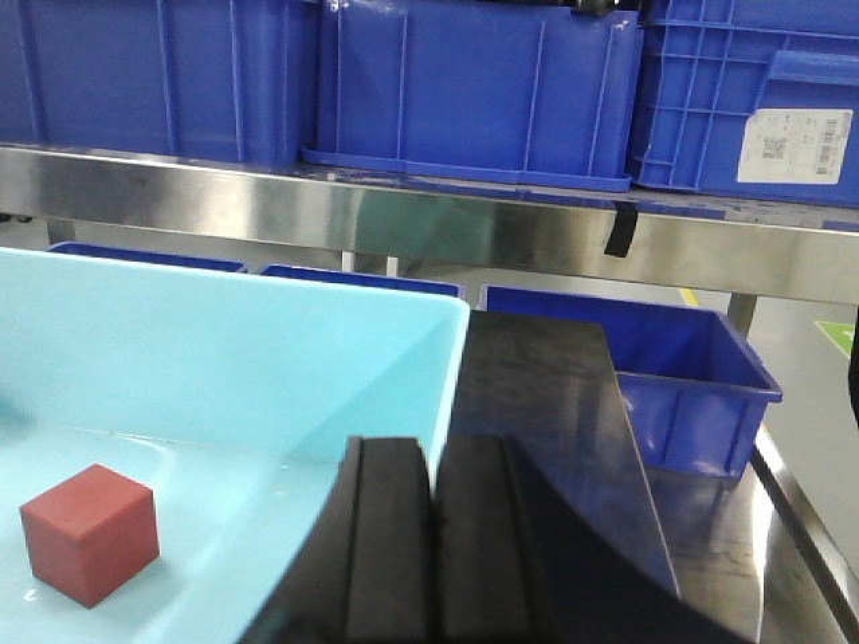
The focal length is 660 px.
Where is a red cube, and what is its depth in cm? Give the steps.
Pixel: (89, 533)
Edges: (63, 482), (122, 583)
Size in the image = √((122 − 63)² + (583 − 482)²) = 117 px
Real size ≈ 4.7 cm
Depth = focal length × real size / size in the image = 660 × 4.7 / 117 = 26.5 cm
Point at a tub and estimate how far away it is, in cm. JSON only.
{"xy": [270, 364], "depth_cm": 33.8}
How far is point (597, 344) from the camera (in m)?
0.528
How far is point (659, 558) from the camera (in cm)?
31.3
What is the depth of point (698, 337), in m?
1.242
